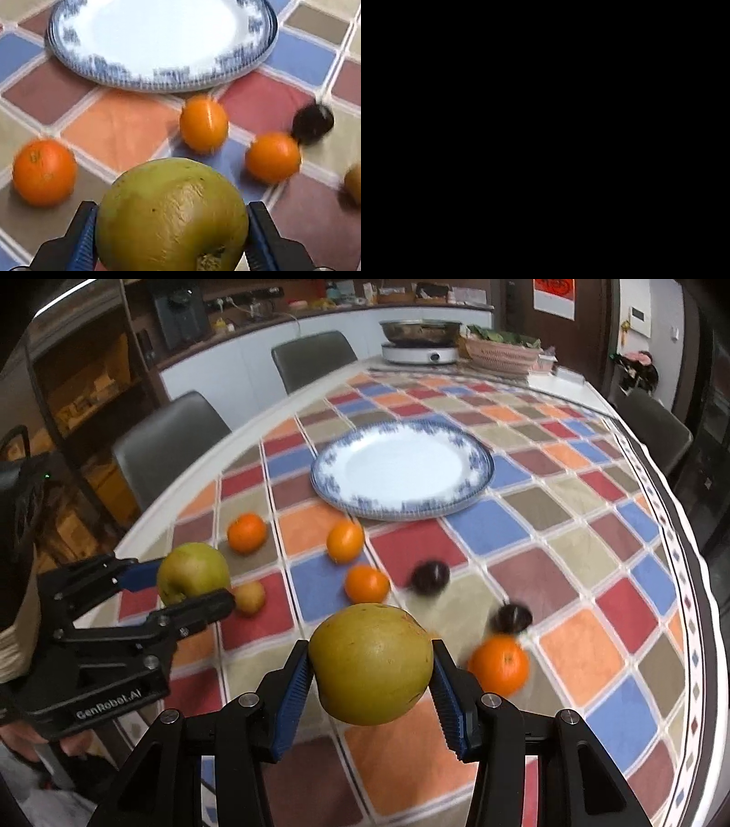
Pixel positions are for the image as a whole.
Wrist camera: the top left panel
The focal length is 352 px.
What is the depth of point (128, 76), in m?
0.267
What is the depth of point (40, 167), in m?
0.190
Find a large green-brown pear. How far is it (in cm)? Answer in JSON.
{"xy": [173, 233], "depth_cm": 9.1}
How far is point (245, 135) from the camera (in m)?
0.247
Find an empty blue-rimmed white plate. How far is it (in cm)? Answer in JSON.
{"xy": [84, 67], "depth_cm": 27.2}
